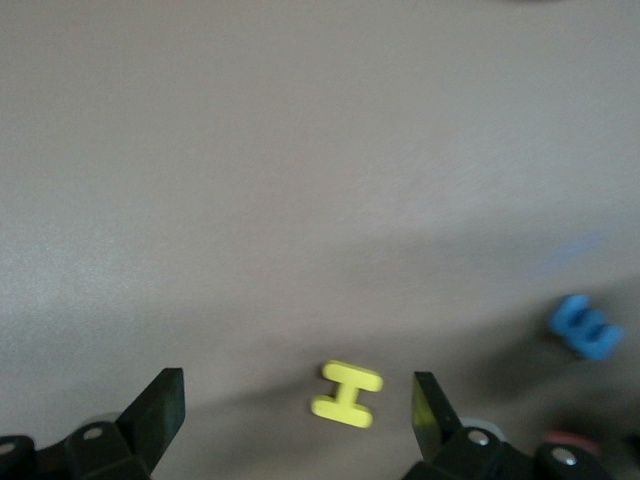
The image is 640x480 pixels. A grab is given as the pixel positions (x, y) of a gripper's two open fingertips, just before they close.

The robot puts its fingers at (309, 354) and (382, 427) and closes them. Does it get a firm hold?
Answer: Yes

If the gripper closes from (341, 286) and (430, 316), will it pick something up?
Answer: No

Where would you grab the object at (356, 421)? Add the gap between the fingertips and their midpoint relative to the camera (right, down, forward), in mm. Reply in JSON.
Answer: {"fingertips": [[299, 378], [391, 403]], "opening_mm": 54, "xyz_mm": [13, 81, 214]}

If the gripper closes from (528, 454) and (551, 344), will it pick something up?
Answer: No

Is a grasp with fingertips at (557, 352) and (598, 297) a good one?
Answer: Yes

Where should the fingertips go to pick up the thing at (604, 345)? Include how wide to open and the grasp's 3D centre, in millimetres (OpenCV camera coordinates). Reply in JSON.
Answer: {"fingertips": [[558, 374], [602, 278]], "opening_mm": 63, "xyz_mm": [151, 48, 226]}

